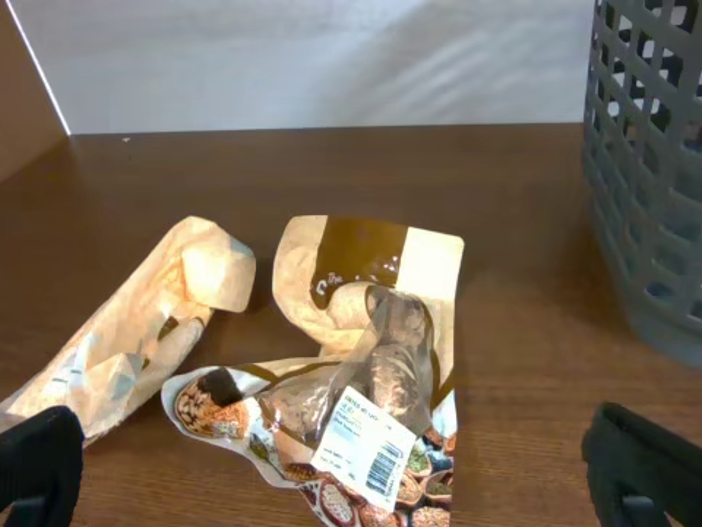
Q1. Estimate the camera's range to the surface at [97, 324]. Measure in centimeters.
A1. 28.7 cm

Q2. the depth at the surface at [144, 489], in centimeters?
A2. 25.2 cm

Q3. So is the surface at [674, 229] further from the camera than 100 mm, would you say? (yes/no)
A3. yes

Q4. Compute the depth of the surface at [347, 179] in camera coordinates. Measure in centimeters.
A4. 50.7 cm

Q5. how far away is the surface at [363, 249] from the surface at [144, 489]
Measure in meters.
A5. 0.189 m

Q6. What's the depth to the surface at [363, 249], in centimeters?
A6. 32.1 cm

